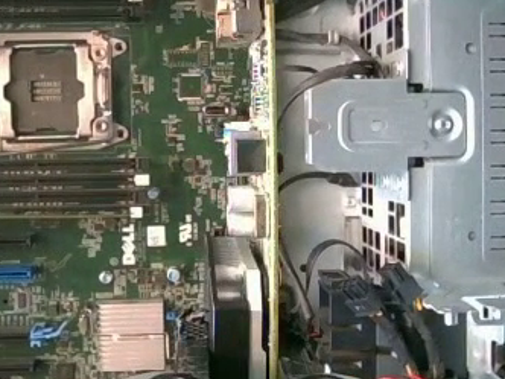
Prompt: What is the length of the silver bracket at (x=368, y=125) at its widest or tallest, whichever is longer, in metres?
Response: Around 0.084 m.

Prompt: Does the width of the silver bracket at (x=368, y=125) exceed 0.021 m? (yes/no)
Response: Yes.

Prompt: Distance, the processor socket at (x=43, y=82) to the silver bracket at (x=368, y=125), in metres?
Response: Around 0.204 m.

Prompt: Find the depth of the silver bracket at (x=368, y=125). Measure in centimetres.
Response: Around 31.3 cm.

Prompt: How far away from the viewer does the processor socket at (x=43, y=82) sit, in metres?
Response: Around 0.382 m.

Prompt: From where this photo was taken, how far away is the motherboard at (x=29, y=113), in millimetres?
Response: Around 381 mm.

